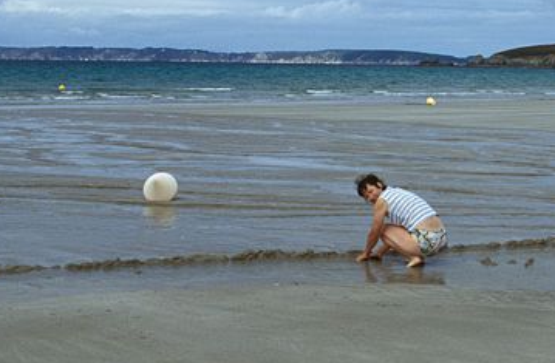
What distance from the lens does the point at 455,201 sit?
1502 centimetres

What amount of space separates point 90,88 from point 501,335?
68461 mm

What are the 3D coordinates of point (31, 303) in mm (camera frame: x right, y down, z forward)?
(-1843, 920, 8589)

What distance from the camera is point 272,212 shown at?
13.9 m

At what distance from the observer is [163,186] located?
14.5 metres

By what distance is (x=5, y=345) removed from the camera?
7.28 metres

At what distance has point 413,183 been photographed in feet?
56.5

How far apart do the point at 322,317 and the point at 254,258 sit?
105 inches

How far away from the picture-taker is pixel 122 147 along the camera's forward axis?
2422cm

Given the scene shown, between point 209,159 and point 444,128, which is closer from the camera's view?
point 209,159

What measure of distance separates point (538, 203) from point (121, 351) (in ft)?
29.5

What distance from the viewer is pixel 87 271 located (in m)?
10.1

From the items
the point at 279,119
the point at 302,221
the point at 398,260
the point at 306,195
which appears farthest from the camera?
the point at 279,119

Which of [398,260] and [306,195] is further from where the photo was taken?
[306,195]

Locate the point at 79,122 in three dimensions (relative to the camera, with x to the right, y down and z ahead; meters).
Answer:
(-6.01, -1.81, 34.46)

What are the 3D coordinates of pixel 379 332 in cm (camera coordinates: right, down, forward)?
(70, 104, 756)

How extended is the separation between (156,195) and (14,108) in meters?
31.6

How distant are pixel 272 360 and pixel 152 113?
34.4m

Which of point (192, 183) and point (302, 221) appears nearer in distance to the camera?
point (302, 221)

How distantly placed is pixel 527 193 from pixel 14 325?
9.75m

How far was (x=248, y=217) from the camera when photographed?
44.4 ft

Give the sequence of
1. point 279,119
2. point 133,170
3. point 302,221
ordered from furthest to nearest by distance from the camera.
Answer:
point 279,119 → point 133,170 → point 302,221

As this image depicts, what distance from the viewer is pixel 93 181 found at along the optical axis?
57.0ft
